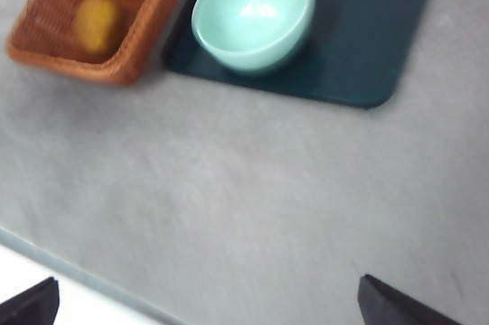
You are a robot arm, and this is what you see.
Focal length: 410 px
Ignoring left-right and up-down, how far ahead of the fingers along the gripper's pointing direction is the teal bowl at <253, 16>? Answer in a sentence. Moving straight along its axis, the tool tip reaches the level of the teal bowl at <253, 16> after 40 cm.
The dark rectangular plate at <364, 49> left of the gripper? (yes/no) no
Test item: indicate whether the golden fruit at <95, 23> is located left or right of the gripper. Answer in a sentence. From the hand's current position, the golden fruit at <95, 23> is to the left.
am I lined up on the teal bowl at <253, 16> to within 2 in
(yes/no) no
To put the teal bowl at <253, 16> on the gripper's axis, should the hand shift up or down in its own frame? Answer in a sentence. In the gripper's own frame, the vertical direction toward the teal bowl at <253, 16> is up.
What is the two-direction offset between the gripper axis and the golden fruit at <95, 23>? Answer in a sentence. In gripper coordinates, pointing the fingers straight at the golden fruit at <95, 23> calls for a shift of 13 cm to the left and 8 cm up.
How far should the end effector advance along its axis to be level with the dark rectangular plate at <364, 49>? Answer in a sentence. Looking down the gripper's axis, the fingertips are behind the dark rectangular plate at <364, 49> by 33 cm.
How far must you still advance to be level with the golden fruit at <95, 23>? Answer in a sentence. In the gripper's forward direction, the gap from the tips to the golden fruit at <95, 23> measures 41 cm.
